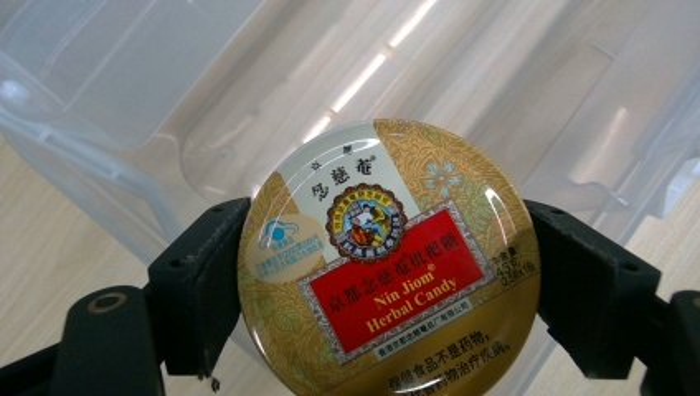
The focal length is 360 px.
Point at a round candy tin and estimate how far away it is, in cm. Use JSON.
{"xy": [390, 259], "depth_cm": 7.7}
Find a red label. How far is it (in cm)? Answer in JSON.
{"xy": [372, 296], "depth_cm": 7.7}
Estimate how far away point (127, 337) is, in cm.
5.5
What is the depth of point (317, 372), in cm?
7.5
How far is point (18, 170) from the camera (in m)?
0.21
